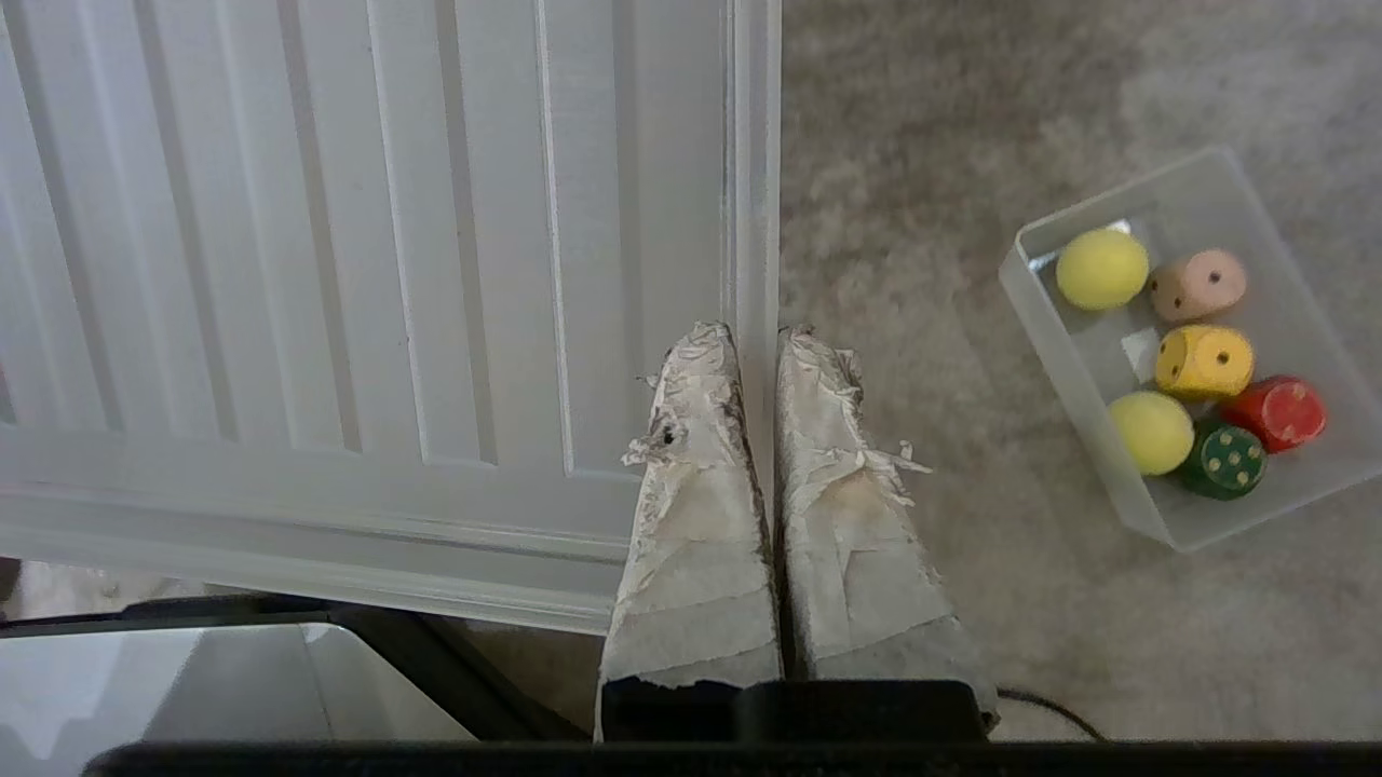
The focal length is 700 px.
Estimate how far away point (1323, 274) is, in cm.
57.3
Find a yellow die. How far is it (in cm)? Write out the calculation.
Location: (1206, 352)
Edge pixels: (1204, 325), (1204, 398)
Size in pixels = 398 - 325 = 73 px
Physical size ≈ 5.7 cm
Depth = focal length * physical size / size in pixels = 700 * 5.7 / 73 = 54.7 cm
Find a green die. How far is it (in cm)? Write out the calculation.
Location: (1221, 471)
Edge pixels: (1208, 496), (1241, 427)
Size in pixels = sqrt((1241 - 1208)^2 + (496 - 427)^2) = 76 px
Physical size ≈ 5.6 cm
Depth = focal length * physical size / size in pixels = 700 * 5.6 / 76 = 51.6 cm
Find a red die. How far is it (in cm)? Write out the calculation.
Location: (1278, 408)
Edge pixels: (1257, 382), (1291, 448)
Size in pixels = sqrt((1291 - 1257)^2 + (448 - 382)^2) = 74 px
Physical size ≈ 5.4 cm
Depth = focal length * physical size / size in pixels = 700 * 5.4 / 74 = 51.1 cm
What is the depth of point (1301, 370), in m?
0.522
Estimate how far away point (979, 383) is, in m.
0.589
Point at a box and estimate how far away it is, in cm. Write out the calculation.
Location: (1188, 208)
Edge pixels: (1113, 190), (1277, 515)
Size in pixels = sqrt((1277 - 1113)^2 + (515 - 190)^2) = 364 px
Physical size ≈ 26.4 cm
Depth = focal length * physical size / size in pixels = 700 * 26.4 / 364 = 50.8 cm
